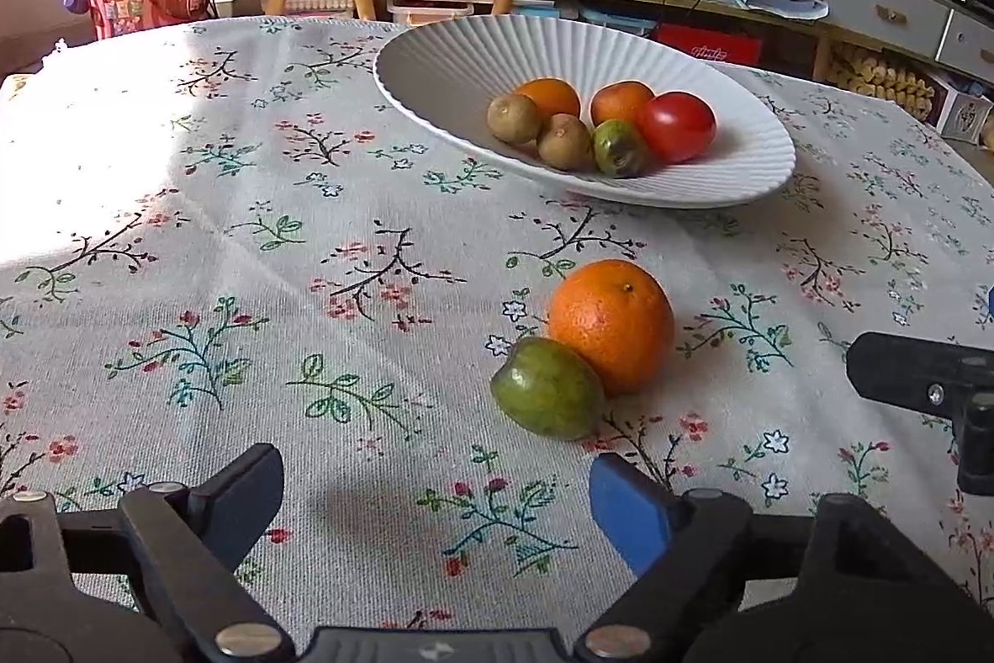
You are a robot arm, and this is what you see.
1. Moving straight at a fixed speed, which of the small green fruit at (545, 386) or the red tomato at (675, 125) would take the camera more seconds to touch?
The red tomato
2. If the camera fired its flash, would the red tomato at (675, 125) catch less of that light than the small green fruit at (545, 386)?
Yes
